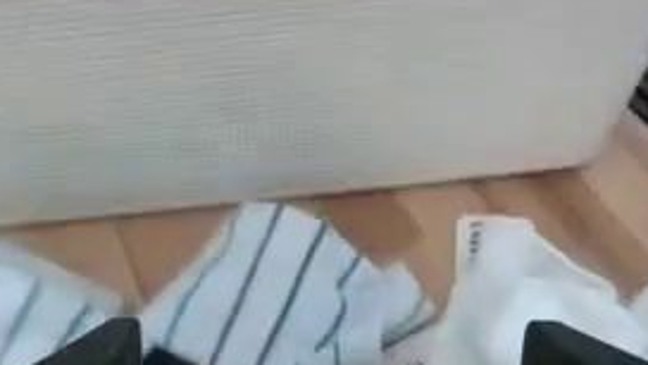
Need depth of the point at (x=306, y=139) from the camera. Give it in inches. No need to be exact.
Approximately 14 inches.
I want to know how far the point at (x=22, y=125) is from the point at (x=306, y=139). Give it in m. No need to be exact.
Somewhere around 0.12 metres.
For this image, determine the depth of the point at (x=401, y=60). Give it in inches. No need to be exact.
About 12 inches.
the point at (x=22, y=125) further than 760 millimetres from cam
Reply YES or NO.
NO
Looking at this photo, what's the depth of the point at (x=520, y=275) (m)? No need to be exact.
The depth is 0.30 metres.
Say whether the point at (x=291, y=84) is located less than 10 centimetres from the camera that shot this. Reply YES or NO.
NO
